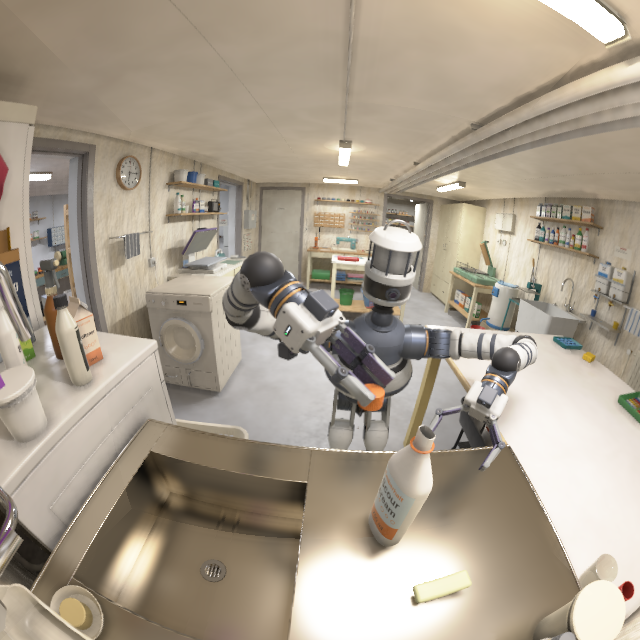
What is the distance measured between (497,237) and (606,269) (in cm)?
240.1

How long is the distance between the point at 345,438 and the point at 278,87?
170.7 cm

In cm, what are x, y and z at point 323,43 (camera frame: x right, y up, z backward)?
(1.3, 102.5, -67.0)

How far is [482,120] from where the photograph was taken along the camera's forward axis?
1113mm

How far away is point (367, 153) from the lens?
243.9 cm

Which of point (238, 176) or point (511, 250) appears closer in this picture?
point (511, 250)

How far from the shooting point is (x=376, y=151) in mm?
2317

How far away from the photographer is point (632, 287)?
4.205ft

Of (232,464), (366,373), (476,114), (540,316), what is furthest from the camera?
(540,316)

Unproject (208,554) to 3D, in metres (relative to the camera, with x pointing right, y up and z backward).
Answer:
(-0.259, -0.544, -0.448)

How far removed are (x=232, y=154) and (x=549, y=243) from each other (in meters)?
3.680

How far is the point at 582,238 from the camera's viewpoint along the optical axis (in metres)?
1.845

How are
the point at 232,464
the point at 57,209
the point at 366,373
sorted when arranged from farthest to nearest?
the point at 57,209 → the point at 232,464 → the point at 366,373

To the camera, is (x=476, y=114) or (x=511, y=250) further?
(x=511, y=250)

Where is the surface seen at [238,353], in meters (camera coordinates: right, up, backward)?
(-0.788, -0.324, -2.605)

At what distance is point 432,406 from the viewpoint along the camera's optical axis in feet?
7.060

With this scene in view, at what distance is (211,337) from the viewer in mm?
1990

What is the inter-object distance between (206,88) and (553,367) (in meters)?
2.241

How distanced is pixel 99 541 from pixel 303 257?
5.732 meters

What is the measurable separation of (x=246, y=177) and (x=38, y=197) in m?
3.810

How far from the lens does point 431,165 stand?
2354mm

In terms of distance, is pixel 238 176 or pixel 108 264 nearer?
pixel 108 264

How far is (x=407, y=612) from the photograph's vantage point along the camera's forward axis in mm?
245
